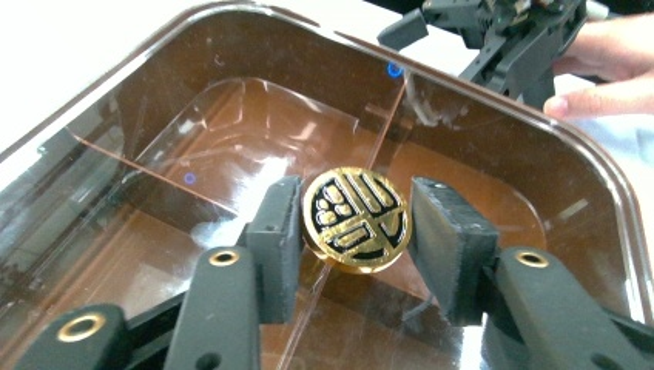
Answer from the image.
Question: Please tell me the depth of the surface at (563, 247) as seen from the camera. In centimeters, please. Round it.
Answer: 19 centimeters

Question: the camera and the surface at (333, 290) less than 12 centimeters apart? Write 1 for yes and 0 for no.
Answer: 0

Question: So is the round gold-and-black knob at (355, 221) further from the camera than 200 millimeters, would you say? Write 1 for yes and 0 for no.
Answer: 0

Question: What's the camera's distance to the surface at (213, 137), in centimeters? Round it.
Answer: 21 centimeters

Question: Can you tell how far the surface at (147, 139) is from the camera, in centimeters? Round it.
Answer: 19 centimeters

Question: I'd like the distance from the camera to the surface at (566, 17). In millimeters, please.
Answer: 192 millimeters

